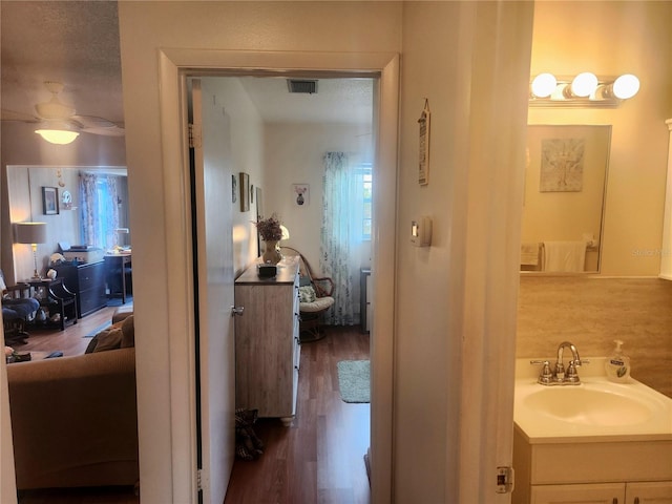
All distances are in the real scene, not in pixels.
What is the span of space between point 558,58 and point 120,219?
27.0 ft

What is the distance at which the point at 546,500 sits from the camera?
1.20 meters

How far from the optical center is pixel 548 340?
1528mm

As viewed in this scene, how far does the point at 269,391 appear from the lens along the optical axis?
2.68m

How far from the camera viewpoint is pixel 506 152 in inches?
32.1

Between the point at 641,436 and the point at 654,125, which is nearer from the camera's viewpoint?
the point at 641,436

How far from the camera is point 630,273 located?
1520mm

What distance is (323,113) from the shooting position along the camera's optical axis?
14.3 ft

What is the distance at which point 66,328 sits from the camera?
5.12 meters

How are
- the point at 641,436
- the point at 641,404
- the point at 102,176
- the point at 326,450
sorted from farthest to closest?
the point at 102,176 → the point at 326,450 → the point at 641,404 → the point at 641,436

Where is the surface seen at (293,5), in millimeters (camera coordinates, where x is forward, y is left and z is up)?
(1480, 162, 940)

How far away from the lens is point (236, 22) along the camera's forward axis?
4.84 feet

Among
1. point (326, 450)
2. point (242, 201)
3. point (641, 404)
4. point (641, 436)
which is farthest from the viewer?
point (242, 201)

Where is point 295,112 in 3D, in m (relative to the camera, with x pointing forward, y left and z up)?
(4.30, 0.45, 1.54)

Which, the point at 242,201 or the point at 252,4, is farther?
the point at 242,201

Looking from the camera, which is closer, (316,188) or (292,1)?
(292,1)

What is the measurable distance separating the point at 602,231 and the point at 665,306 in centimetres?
38

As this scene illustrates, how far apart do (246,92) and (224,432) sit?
2732mm

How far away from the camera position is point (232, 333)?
7.41ft

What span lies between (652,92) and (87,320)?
21.0 ft

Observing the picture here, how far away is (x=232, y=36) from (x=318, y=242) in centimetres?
354

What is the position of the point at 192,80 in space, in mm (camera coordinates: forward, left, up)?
(1597, 590, 707)

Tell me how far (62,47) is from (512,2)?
8.81 feet
